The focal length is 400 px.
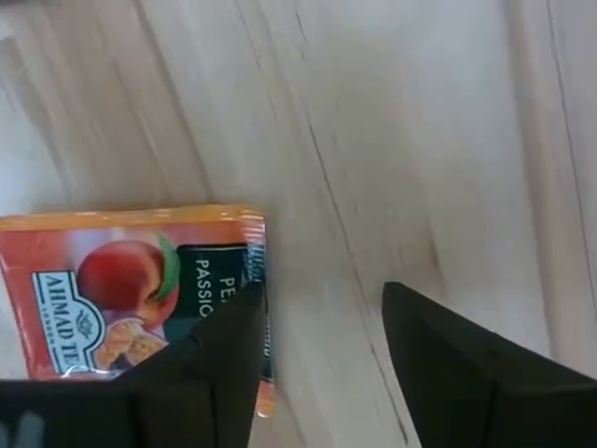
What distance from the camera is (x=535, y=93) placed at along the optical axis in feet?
0.311

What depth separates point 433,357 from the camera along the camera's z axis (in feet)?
0.256

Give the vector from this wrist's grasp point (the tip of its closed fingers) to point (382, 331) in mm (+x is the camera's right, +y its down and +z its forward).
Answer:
(16, 11, 5)

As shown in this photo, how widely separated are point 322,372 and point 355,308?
2.3cm

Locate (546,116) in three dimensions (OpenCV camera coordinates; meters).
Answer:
(0.058, -0.025, 0.096)

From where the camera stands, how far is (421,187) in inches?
4.04

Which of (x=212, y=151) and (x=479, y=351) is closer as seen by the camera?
(x=479, y=351)

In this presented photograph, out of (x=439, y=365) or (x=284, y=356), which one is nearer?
(x=439, y=365)

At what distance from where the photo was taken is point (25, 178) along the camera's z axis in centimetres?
11.0

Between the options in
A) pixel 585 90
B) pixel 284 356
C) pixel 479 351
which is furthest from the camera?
pixel 284 356

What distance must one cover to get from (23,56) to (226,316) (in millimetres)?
85

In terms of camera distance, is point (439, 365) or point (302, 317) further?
point (302, 317)

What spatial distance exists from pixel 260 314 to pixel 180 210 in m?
0.036

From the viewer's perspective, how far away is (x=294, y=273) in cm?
11.1

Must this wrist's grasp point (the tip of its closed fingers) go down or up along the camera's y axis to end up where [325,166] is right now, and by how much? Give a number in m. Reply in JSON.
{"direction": "up", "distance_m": 0.034}

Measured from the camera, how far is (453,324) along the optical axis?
8.0cm

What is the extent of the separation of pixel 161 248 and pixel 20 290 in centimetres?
4.3

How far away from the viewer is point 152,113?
0.103 m

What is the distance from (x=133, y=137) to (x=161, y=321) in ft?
0.166

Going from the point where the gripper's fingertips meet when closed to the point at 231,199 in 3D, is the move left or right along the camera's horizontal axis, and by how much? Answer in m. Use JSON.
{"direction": "left", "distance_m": 0.025}

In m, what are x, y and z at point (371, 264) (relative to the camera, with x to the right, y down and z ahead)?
(0.019, 0.011, 0.109)

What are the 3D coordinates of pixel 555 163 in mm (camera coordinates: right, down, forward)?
(62, -14, 99)

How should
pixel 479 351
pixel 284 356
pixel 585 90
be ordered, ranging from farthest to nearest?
1. pixel 284 356
2. pixel 585 90
3. pixel 479 351

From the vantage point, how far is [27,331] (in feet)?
0.368

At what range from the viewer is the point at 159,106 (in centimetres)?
10.2

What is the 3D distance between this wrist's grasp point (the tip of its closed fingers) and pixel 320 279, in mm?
5

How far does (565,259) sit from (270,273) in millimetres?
77
